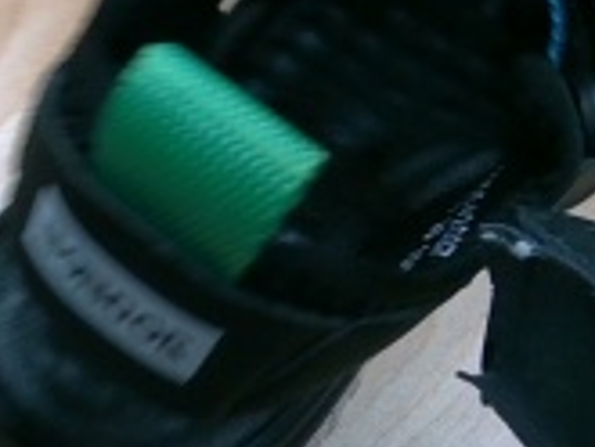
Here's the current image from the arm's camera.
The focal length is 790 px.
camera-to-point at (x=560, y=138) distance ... 5.2 inches
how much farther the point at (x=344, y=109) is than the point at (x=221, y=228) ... 1.3 inches
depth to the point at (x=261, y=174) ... 4.3 inches
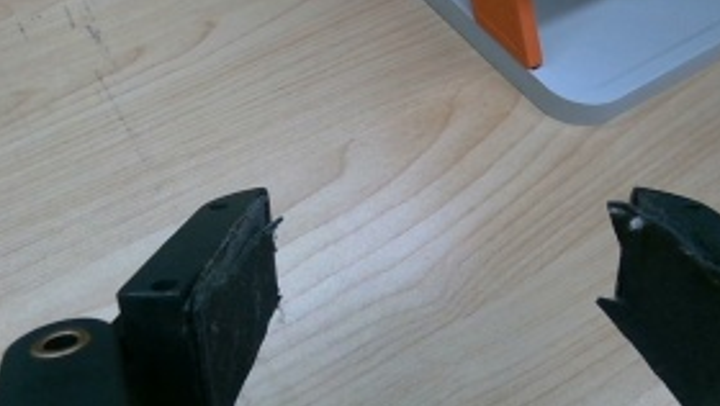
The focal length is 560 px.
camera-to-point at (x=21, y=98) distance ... 9.7 inches
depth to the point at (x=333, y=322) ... 7.2 inches
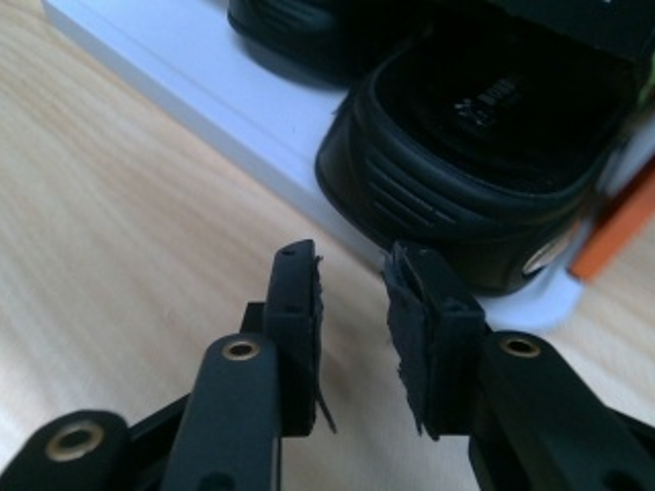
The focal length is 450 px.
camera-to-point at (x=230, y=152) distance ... 6.1 inches
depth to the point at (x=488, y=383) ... 2.5 inches
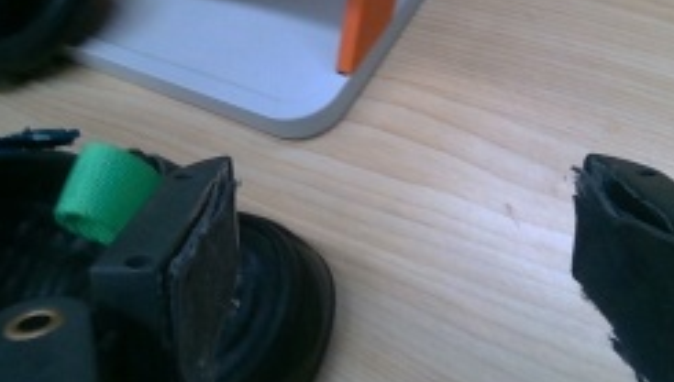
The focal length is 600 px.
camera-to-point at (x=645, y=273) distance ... 3.2 inches
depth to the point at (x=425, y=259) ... 8.3 inches
